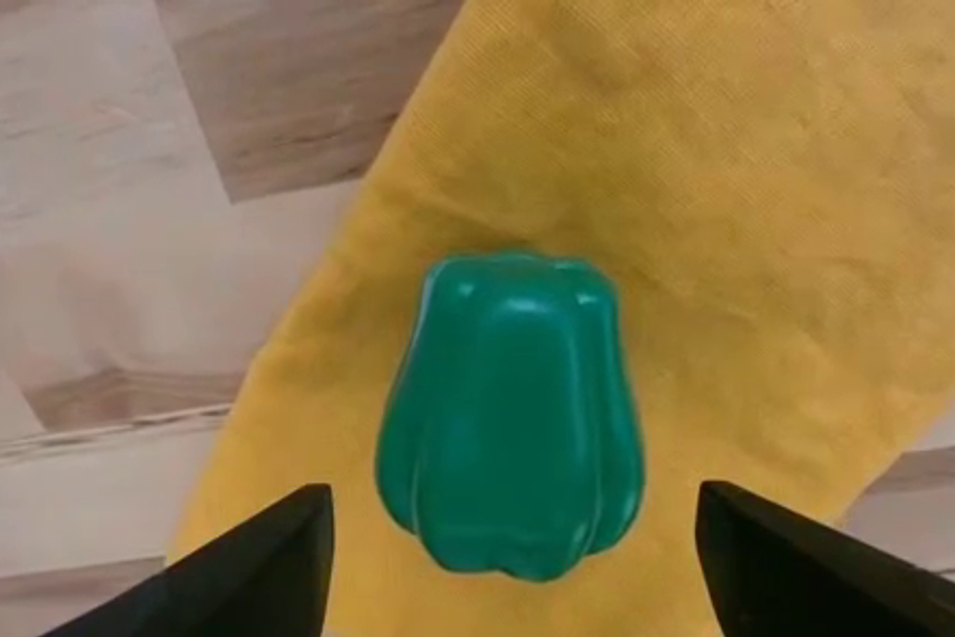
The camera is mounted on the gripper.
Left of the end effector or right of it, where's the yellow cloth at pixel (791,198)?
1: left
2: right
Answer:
2: right
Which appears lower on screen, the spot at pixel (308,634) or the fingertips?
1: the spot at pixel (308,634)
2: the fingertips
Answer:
1: the spot at pixel (308,634)
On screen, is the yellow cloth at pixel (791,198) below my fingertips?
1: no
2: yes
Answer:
1: no
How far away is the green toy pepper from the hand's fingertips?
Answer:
15 mm
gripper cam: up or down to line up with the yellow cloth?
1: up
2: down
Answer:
1: up
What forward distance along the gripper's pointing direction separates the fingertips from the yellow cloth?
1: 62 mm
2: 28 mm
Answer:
2: 28 mm
